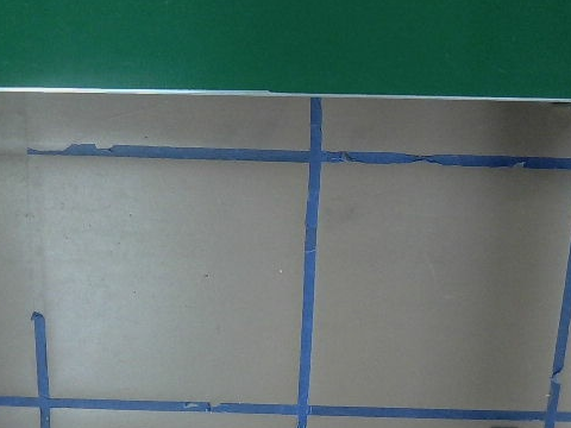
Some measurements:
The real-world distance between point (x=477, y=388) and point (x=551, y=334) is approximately 84mm.
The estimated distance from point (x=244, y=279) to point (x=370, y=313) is 119mm.
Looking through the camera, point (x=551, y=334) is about 505mm away.
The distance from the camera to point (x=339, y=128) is 474mm.
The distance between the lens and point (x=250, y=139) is 475mm.
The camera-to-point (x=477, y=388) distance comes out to 513mm.
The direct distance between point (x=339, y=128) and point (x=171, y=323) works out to 232mm.
